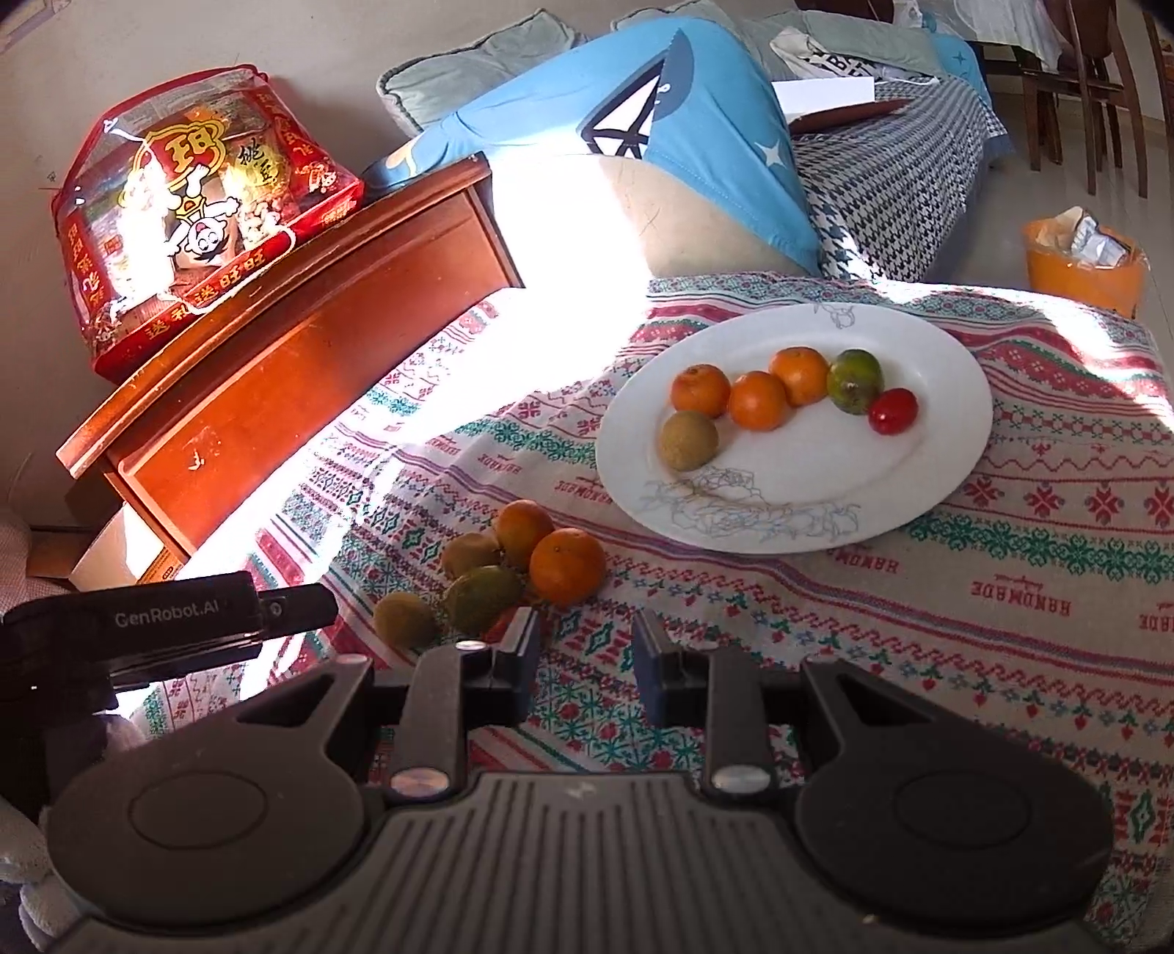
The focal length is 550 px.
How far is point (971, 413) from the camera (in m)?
0.196
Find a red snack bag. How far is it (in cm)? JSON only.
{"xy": [199, 221], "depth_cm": 46.1}
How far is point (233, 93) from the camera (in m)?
0.447
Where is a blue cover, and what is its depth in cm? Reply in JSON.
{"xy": [661, 125], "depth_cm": 34.4}
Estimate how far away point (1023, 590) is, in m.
0.144
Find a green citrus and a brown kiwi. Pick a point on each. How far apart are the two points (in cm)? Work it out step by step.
Green citrus: pixel (855, 380), depth: about 22.6 cm
Brown kiwi: pixel (688, 439), depth: about 25.4 cm
Gap across the image: about 8.1 cm
Depth gap = 25.4 - 22.6 = 2.8 cm
Straight-line distance = sqrt(gap across the image^2 + depth gap^2) = sqrt(8.1^2 + 2.8^2) = 8.6 cm
